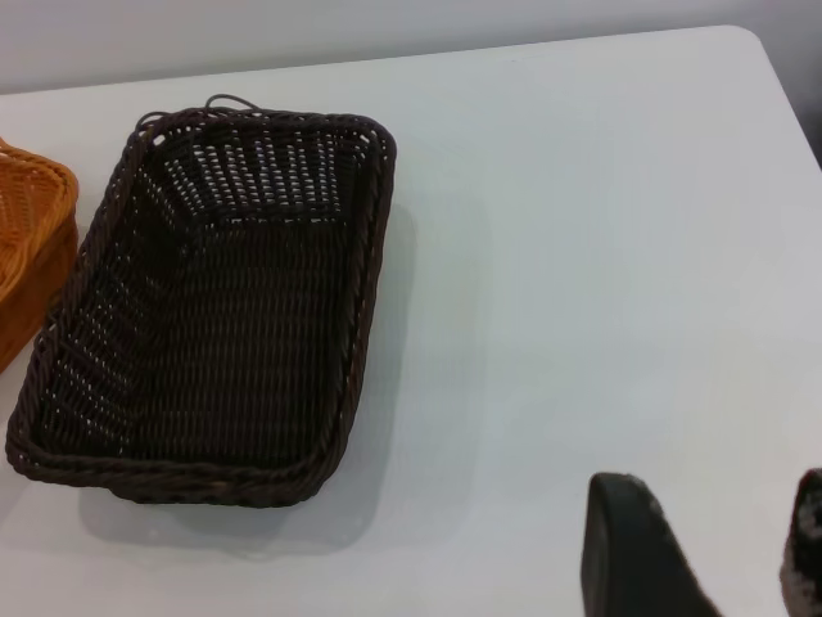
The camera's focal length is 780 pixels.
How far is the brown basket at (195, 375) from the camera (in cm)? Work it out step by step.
Actual span ≈ 20.5 cm
Opposite edges: (69, 280), (368, 327)
Apparent span = √((368 - 69)² + (327 - 280)²) = 303 px
Distance = focal length × actual span / apparent span = 780 × 20.5 / 303 = 52.8 cm
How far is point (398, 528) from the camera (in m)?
0.481
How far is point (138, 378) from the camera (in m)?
0.553
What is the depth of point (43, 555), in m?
0.494
